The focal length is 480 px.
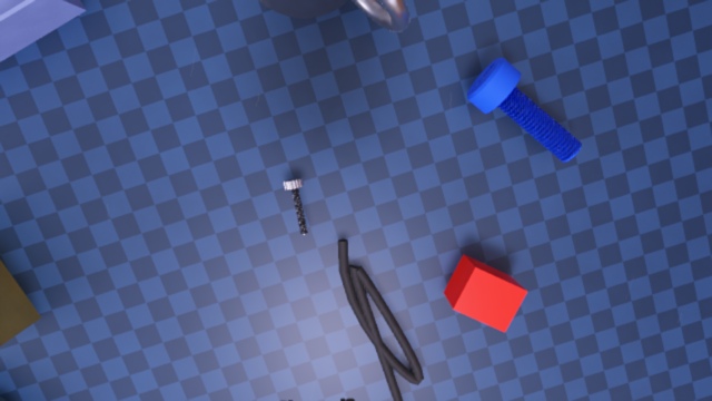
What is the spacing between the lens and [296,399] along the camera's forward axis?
333mm

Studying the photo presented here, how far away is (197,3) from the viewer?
11.26 inches

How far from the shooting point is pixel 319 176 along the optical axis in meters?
0.307

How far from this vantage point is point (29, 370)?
0.321m

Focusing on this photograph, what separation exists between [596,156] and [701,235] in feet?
0.306

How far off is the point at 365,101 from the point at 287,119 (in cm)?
5.0

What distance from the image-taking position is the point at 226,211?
1.011 ft

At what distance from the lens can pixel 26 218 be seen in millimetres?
304

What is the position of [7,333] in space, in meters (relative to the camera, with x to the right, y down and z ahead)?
(-0.205, 0.078, 0.285)

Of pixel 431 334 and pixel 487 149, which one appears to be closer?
pixel 487 149

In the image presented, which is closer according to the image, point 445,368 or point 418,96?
point 418,96

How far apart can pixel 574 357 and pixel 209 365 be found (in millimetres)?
251

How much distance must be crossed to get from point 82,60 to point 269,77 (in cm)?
11.1

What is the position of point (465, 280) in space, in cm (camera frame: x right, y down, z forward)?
(6.8, 4.9, 29.8)

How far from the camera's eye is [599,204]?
0.318 meters

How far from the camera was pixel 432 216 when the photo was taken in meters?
0.314

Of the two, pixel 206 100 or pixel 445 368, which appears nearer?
pixel 206 100
